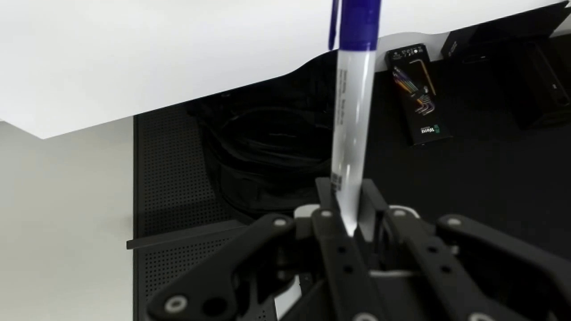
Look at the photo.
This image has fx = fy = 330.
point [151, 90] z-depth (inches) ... 21.2
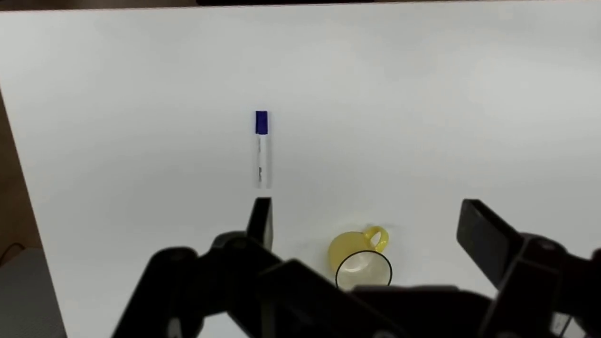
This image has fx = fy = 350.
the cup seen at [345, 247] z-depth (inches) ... 24.0
